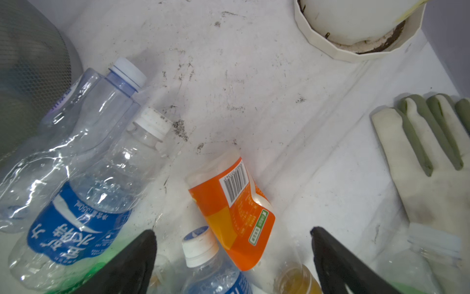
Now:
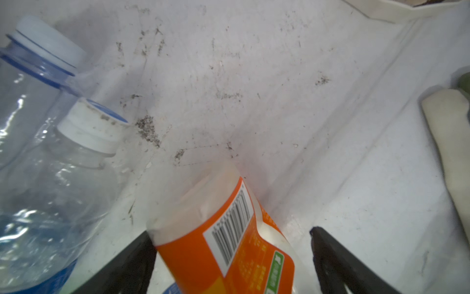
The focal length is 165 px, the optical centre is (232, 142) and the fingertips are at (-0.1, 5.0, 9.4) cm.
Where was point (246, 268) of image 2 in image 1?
[243, 214]
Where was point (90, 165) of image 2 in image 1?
[151, 145]
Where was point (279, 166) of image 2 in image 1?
[269, 157]
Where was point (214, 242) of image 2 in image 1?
[224, 185]
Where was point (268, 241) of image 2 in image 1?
[258, 204]
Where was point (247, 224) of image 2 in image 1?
[244, 186]
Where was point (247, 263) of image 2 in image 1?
[243, 211]
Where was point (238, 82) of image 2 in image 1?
[242, 99]
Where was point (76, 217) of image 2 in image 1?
[142, 174]
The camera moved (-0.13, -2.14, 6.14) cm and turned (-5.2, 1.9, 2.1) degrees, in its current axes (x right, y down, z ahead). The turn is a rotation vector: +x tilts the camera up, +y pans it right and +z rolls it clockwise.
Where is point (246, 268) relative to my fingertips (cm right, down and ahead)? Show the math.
Same point in image 1: (243, 214)
Lens distortion: small
Corrected for the turn = (243, 214) rotated by (5.2, -1.9, -2.1) degrees = (239, 196)
Shift in y = 196 - 268 = -72 px
Pixels from centre = 196 - 142 = 54 px
Depth = (focal length * move down - pixels from centre * move ahead) / shift = (165 * (-2.14) - 54 * 6.14) / (-72) = (-353.1 - 331.56) / (-72) = -684.66 / (-72) = 9.5 cm
Right of the camera: about 0.8 cm
Down from the camera: about 6.8 cm
Offset = (right, down, depth) - fingertips = (0.8, 6.8, 9.5) - (-0.1, 5.0, 9.4) = (0.9, 1.8, 0.1) cm
Between the fingers? maybe
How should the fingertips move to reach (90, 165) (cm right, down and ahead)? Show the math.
Same point in image 1: (151, 145)
Lens distortion: small
Corrected for the turn = (151, 145) rotated by (5.2, -1.9, -2.1) degrees = (144, 133)
Shift in x = 144 - 90 = 54 px
Pixels from centre = 144 - 232 = -88 px
Depth = (focal length * move right - pixels from centre * move ahead) / shift = (165 * (-0.13) - (-88) * 6.14) / 54 = (-21.45 - (-540.32)) / 54 = 518.87 / 54 = 9.6 cm
Right of the camera = (x - centre x) * depth / focal length = (90 - 232) * 9.6 / 165 = -8.3 cm
Down from the camera = (y - centre y) * depth / focal length = (165 - 142) * 9.6 / 165 = 1.3 cm
Offset = (right, down, depth) - fingertips = (-8.3, 1.3, 9.6) - (-0.1, 5.0, 9.4) = (-8.2, -3.7, 0.2) cm
Between the fingers? no
